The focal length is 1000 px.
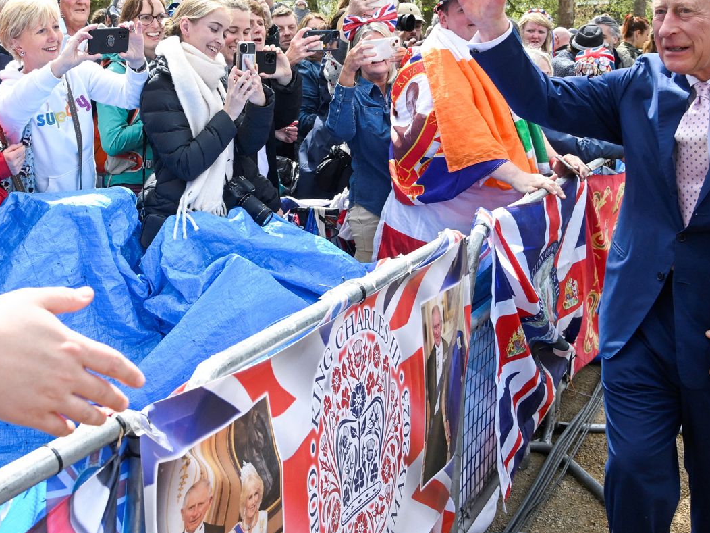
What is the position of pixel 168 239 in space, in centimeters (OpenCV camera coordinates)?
(-71, -10, 374)

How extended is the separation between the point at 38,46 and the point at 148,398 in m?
1.97

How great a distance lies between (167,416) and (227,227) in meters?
2.16

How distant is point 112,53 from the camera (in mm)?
4310

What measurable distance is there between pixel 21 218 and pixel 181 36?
3.93ft

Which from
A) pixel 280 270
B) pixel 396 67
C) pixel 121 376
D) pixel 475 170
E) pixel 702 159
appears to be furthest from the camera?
pixel 396 67

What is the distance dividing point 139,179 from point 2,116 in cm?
85

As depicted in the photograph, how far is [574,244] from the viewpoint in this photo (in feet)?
16.8

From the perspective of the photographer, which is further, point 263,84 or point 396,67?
point 396,67

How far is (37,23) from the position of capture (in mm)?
4116

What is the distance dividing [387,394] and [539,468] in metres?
2.40

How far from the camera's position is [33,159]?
409 centimetres

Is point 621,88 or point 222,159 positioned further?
point 222,159

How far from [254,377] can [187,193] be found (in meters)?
2.06

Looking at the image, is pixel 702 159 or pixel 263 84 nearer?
pixel 702 159

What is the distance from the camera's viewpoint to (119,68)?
4999 mm

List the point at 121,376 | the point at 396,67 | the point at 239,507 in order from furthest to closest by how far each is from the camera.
the point at 396,67
the point at 239,507
the point at 121,376

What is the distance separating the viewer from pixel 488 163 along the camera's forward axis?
4.46 meters

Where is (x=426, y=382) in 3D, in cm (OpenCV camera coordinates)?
(21, 35, 308)

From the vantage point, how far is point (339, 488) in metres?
2.51

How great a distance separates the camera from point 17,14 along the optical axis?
413 centimetres

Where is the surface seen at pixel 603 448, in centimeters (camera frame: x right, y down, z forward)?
(126, 93, 529)

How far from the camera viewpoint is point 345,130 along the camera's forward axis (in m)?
5.01
